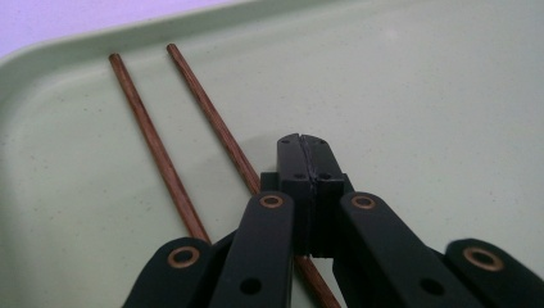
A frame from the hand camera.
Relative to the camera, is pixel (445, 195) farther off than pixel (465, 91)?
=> No
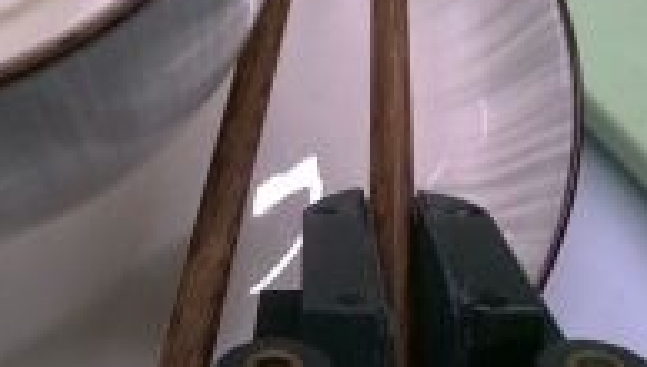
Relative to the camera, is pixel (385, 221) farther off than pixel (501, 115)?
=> No
